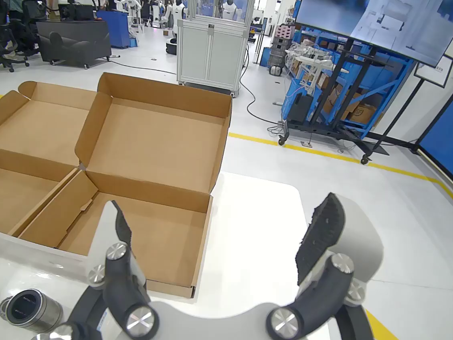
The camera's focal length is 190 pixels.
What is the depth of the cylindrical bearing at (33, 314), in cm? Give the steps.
True size ≈ 5.6 cm
Edge pixels: (29, 329), (40, 291)
Size in pixels = √((40 - 29)² + (329 - 291)²) = 40 px
Distance from the camera = focal length × true size / size in pixels = 190 × 5.6 / 40 = 26.6 cm
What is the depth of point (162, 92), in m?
0.466
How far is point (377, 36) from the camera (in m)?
1.448
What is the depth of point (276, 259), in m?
0.435
